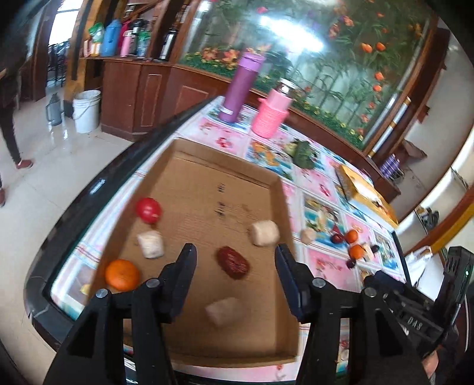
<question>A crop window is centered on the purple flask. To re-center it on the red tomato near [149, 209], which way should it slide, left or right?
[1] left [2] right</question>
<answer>[1] left</answer>
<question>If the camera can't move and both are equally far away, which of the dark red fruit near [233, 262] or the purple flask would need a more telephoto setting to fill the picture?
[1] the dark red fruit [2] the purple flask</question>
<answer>[1] the dark red fruit</answer>
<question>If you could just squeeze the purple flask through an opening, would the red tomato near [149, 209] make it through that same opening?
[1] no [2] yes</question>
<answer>[2] yes</answer>
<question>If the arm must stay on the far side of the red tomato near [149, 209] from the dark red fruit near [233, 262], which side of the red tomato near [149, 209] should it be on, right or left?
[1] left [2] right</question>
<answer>[1] left</answer>
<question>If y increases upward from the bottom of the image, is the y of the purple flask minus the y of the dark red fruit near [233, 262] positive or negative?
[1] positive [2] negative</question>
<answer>[1] positive</answer>
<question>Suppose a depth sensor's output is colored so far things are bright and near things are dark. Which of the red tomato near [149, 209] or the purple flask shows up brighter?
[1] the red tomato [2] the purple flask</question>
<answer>[2] the purple flask</answer>
